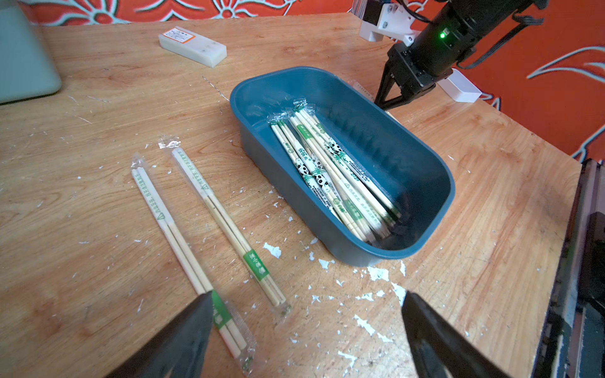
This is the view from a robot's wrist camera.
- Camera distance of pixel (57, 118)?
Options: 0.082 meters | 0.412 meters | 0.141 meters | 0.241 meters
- 0.241 meters
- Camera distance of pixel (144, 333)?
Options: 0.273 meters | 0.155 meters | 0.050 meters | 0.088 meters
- 0.155 meters
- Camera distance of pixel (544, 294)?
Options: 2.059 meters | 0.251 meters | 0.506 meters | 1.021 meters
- 0.251 meters
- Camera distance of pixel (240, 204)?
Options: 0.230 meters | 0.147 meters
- 0.230 meters
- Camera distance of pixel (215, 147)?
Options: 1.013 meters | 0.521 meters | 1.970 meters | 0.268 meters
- 0.268 meters
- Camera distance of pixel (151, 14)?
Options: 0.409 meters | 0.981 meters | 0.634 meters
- 0.409 meters
